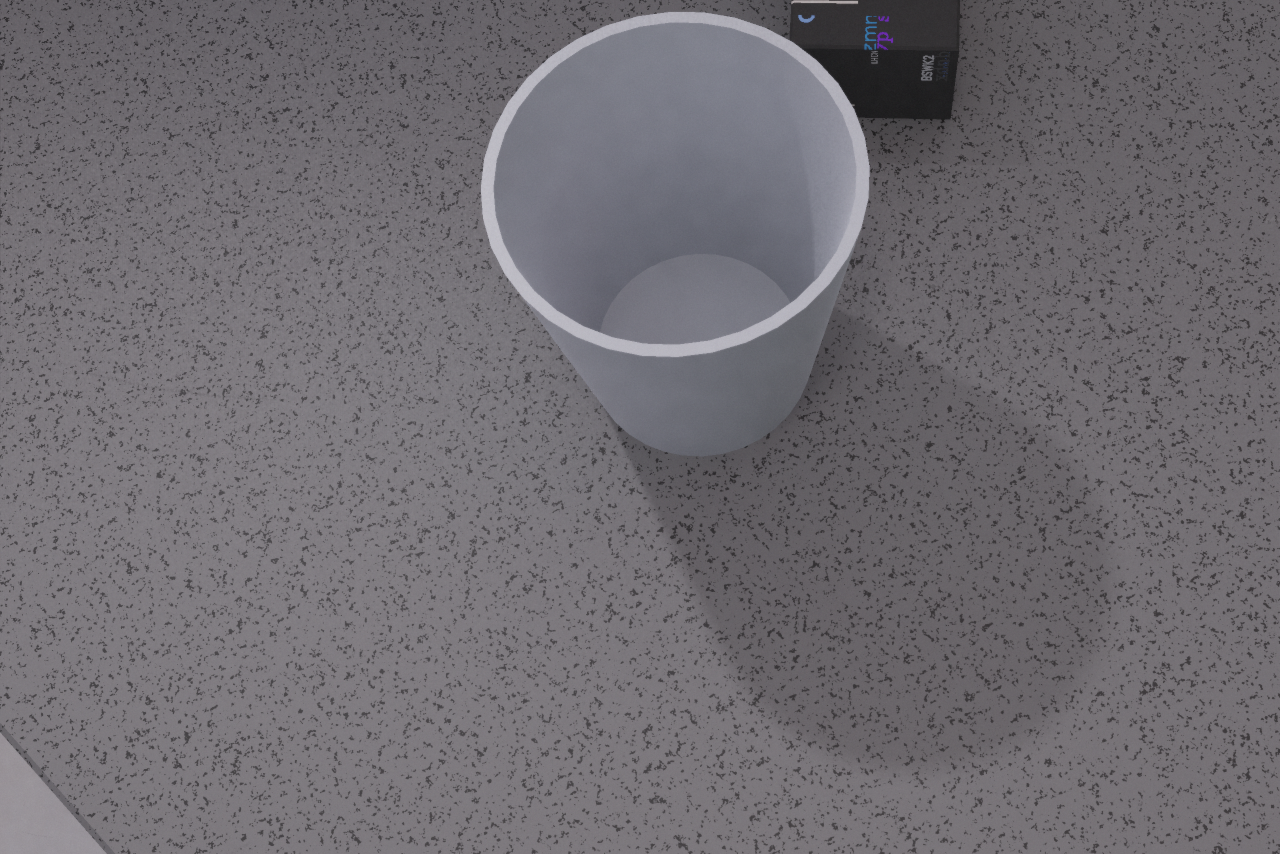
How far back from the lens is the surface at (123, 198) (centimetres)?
56.3 centimetres
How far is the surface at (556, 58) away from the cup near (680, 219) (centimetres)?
8.4 centimetres
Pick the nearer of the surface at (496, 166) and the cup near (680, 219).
the surface at (496, 166)
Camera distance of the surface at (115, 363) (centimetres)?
54.3 centimetres
